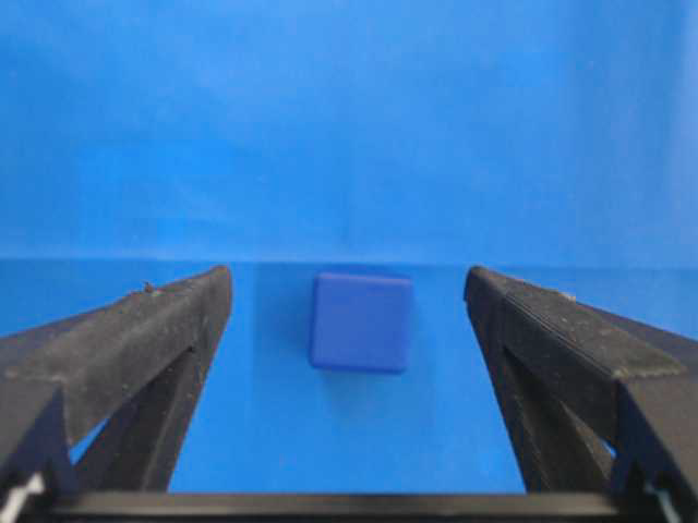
Give the depth of the spot at (120, 378) relative to the camera. Measure in centimetres. Return JSON.
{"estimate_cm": 10.7}

how far away is the spot at (401, 361) from the camera in this shot
Measure in centimetres. Return JSON.
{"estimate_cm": 28.6}

Please tell me the depth of the spot at (231, 442) as seen from the camera. Measure in centimetres. Return JSON.
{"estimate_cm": 32.0}

Distance from camera to the spot at (540, 345): does it exceed 8 cm? Return JSON.
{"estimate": true}

From the camera's point of view, is the spot at (154, 361) or the spot at (697, 120) farther away? Return JSON.
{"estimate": "spot at (697, 120)"}

How far off is the spot at (38, 404) from whoever took this picture? Measure in centimetres. Return JSON.
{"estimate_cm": 9.1}

How far would I have to move to get from the spot at (540, 345) to the spot at (231, 442) in a straight line? Measure in centimetres. Return JSON.
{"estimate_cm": 23.2}

